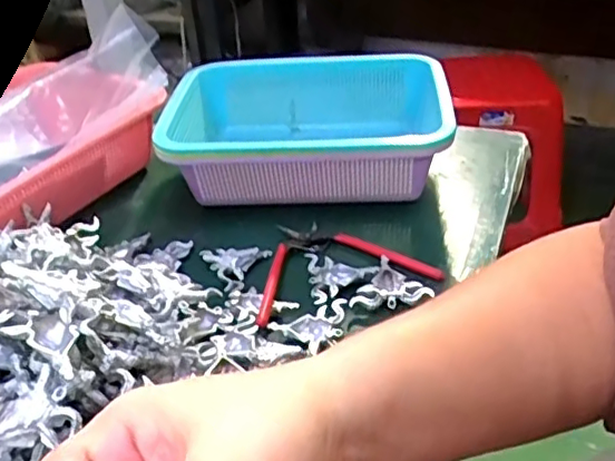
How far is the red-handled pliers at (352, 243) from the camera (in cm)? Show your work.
Opposite edges: (255, 321), (444, 272)
Physical span across the line of sight ≈ 16.1 cm
Apparent span = sqrt((444 - 255)^2 + (321 - 272)^2) = 195 px
Focal length ≈ 640 px
Depth = focal length * physical span / apparent span = 640 * 16.1 / 195 = 52.8 cm
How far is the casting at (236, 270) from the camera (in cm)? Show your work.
Opposite edges: (200, 257), (272, 253)
Physical span across the line of sight ≈ 5.9 cm
Apparent span = sqrt((272 - 200)^2 + (257 - 253)^2) = 72 px
Depth = focal length * physical span / apparent span = 640 * 5.9 / 72 = 52.4 cm
